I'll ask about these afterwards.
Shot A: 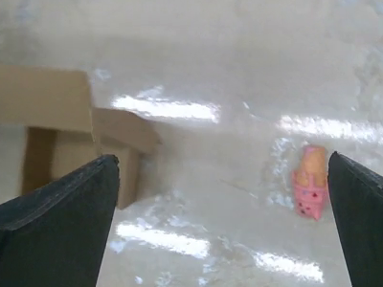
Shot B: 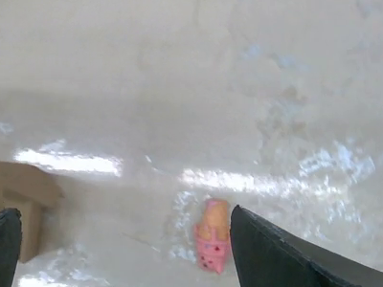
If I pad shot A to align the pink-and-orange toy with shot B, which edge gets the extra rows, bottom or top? top
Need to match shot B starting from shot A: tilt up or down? up
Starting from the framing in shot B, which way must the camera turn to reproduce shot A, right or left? left
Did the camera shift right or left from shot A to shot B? right
